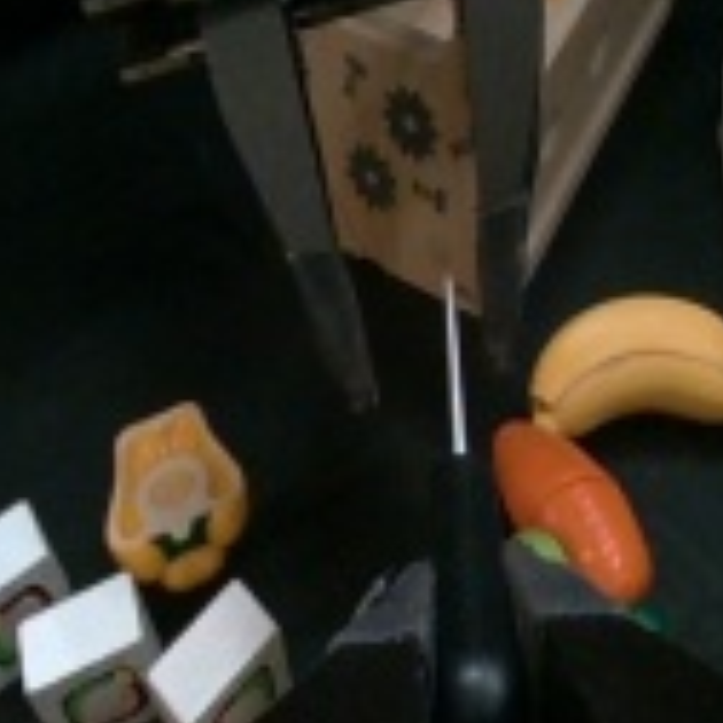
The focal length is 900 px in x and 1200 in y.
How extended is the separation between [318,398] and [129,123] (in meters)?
0.19

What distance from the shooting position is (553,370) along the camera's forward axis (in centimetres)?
33.5

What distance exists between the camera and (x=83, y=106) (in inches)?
19.79

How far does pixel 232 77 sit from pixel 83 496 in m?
0.17

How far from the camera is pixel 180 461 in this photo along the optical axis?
326 millimetres

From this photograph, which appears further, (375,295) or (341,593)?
(375,295)

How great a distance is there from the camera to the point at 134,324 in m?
0.41

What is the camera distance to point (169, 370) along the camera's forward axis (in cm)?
38.7

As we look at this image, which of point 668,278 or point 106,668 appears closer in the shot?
point 106,668

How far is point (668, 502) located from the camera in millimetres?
324

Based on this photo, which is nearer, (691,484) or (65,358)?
(691,484)

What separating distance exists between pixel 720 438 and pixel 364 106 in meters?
0.17

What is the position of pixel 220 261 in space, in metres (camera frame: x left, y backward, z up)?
(0.063, -0.421, 0.033)

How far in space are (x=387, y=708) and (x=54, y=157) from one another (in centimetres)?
42.9

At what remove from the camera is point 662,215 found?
406 mm

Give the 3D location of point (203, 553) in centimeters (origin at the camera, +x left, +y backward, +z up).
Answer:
(5.5, -31.4, -5.0)

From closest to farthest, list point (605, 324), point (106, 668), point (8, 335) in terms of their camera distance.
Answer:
point (106, 668) < point (605, 324) < point (8, 335)

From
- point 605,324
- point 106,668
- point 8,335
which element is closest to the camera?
point 106,668

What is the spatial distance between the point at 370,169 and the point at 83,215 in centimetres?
16.0

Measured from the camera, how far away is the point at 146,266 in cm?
42.5

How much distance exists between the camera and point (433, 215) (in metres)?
0.36

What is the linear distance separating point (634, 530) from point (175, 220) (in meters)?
0.25

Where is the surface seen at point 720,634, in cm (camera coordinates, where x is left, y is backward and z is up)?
(-12.1, -29.2, -6.9)
